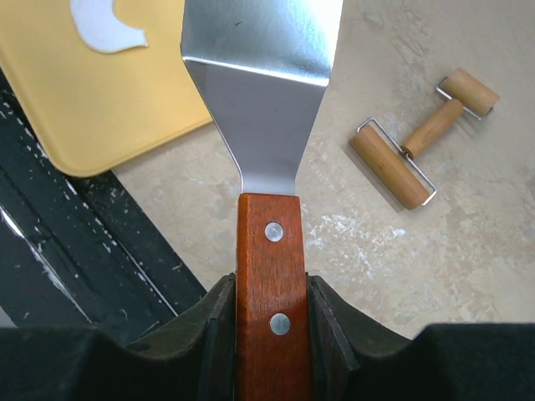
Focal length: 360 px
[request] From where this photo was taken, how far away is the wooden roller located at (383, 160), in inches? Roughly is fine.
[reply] ~15 inches
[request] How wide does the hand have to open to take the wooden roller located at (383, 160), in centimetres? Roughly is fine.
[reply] ~3 centimetres
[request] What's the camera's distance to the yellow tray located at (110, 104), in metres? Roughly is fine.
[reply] ~0.37 metres
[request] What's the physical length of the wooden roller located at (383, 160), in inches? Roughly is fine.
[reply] ~4 inches
